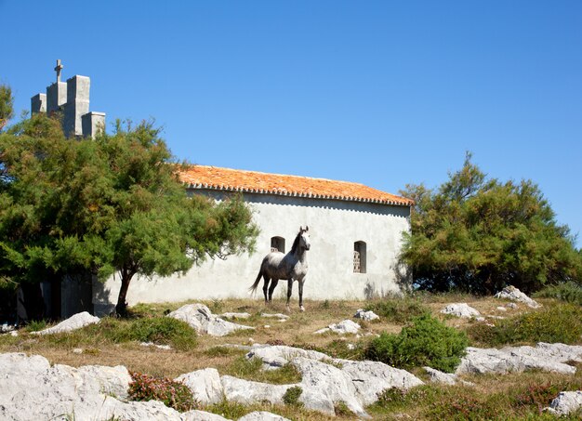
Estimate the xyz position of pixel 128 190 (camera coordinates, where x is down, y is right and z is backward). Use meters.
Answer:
(-0.55, -4.58, -20.28)

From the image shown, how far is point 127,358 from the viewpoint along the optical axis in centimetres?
1285

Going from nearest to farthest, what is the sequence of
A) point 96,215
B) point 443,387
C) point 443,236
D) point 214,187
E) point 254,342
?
point 443,387
point 254,342
point 96,215
point 214,187
point 443,236

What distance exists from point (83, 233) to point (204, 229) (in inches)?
133

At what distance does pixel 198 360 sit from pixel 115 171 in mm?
9268

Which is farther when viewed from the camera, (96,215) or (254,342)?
(96,215)

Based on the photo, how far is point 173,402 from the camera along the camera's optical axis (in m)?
9.13

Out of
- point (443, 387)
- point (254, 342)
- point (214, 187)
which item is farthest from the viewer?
point (214, 187)

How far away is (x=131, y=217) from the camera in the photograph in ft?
63.5

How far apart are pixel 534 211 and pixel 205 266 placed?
1478 centimetres

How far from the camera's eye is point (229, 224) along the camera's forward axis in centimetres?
2134

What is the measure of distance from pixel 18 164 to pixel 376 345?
12694 mm

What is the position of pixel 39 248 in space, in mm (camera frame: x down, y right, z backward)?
(1025, -6763, -19312)

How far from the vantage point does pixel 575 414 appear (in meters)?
9.35

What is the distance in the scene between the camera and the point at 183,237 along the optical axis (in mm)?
19859

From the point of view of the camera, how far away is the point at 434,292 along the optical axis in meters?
32.9

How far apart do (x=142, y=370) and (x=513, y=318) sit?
11711 mm

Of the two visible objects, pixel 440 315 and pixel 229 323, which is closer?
pixel 229 323

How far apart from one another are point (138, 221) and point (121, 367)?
944cm

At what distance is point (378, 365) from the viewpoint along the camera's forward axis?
39.9 ft

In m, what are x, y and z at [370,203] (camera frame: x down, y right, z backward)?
(-0.28, 3.47, -31.36)

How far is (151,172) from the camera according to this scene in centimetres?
2050

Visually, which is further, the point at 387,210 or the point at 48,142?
the point at 387,210
